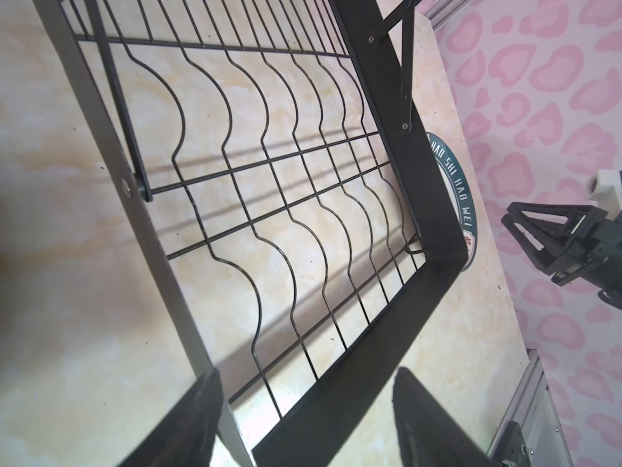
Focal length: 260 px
Distance, point (133, 395) to point (578, 39)?
[1] 77.3 centimetres [2] 129.6 centimetres
=> [1]
Distance, point (60, 354) to point (102, 190)?
[1] 3.7 centimetres [2] 5.7 centimetres [3] 2.4 centimetres [4] 8.7 centimetres
=> [4]
Distance, point (321, 181) to point (503, 312)?
[1] 48.0 centimetres [2] 30.4 centimetres
=> [1]
Is it point (290, 66) or point (578, 39) that's closer to the camera?
[1] point (578, 39) [2] point (290, 66)
=> [2]
